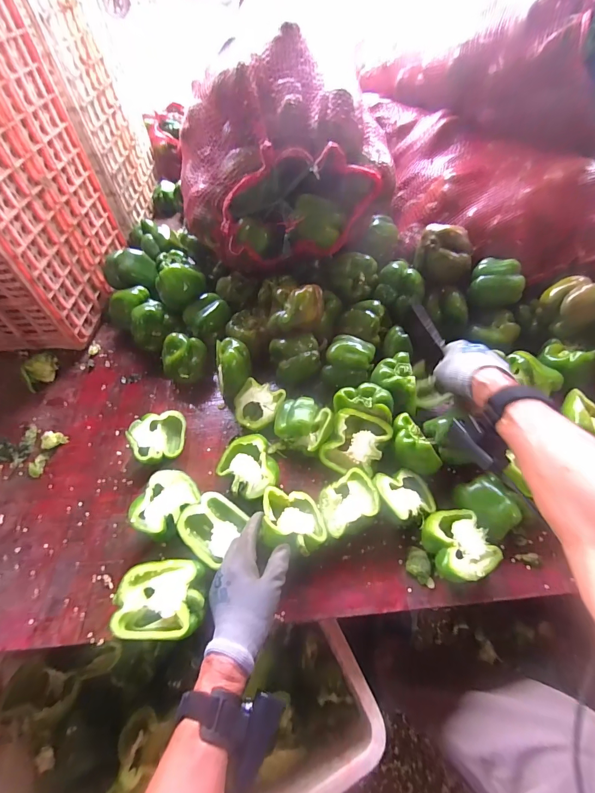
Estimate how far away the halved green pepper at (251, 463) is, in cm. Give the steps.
Endpoints: (229, 444), (264, 491)
Real size ≈ 8.5 cm
Apparent size = √((264 - 229)² + (491 - 444)²) = 59 px
Focal length ≈ 370 px
Distance = focal length · real size / apparent size = 370 · 8.5 / 59 = 53.3 cm
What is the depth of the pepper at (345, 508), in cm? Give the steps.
Endpoints: (323, 518), (376, 489)
Real size ≈ 7.9 cm
Apparent size = √((376 - 323)² + (518 - 489)²) = 60 px
Distance = focal length · real size / apparent size = 370 · 7.9 / 60 = 48.7 cm
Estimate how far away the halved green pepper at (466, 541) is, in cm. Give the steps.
Endpoints: (422, 547), (499, 547)
Real size ≈ 9.4 cm
Apparent size = 499 - 422 = 77 px
Distance = focal length · real size / apparent size = 370 · 9.4 / 77 = 45.2 cm
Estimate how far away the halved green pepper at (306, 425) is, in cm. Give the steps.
Endpoints: (273, 425), (331, 425)
Real size ≈ 9.0 cm
Apparent size = 331 - 273 = 58 px
Distance = focal length · real size / apparent size = 370 · 9.0 / 58 = 57.4 cm
